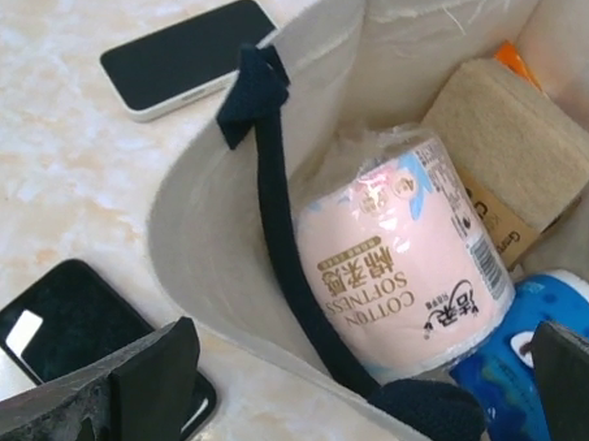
Operator: Is the phone at <174, 65> on the gripper's right or left side?
Robot: left
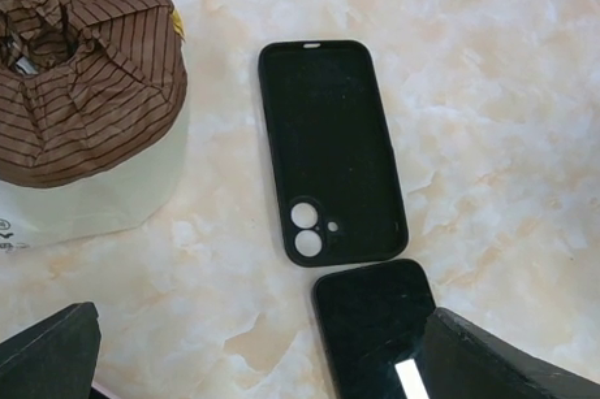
Operator: Is the black phone case at <354, 196> on the gripper's right or left side?
Robot: right
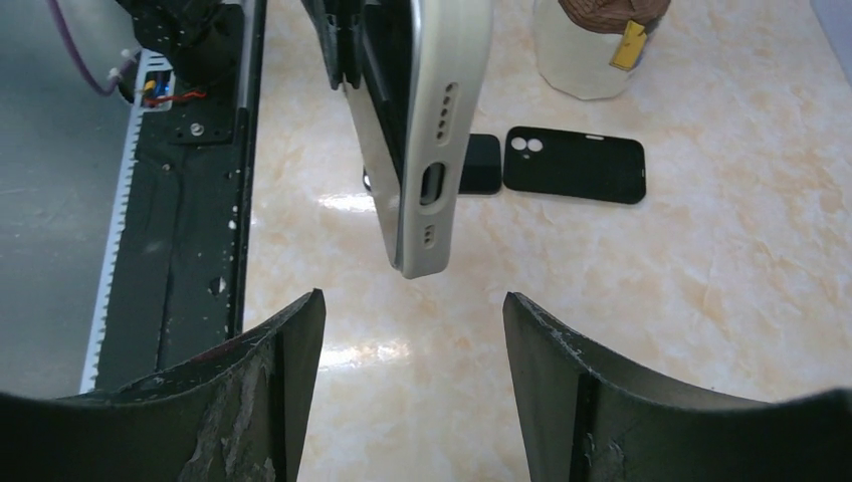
Operator: Is the yellow tag at <628, 52> on the gripper's right or left side?
Robot: right
